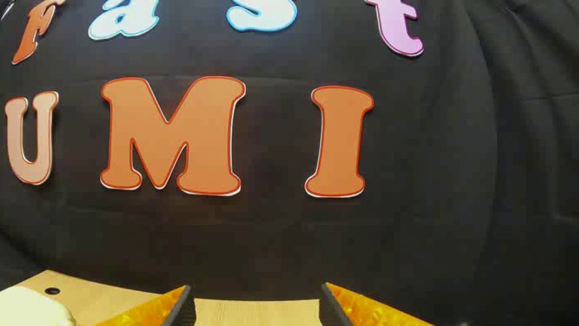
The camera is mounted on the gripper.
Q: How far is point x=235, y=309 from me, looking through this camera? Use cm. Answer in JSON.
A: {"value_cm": 60.8}
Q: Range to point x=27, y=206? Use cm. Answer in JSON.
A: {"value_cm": 48.2}
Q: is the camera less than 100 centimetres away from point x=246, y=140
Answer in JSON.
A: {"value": true}
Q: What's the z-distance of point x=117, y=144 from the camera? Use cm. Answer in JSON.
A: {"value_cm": 52.8}
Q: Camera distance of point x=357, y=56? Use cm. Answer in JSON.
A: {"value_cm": 62.6}
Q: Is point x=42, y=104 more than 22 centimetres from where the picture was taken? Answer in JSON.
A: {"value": true}
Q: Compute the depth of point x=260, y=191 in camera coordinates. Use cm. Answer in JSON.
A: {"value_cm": 61.4}
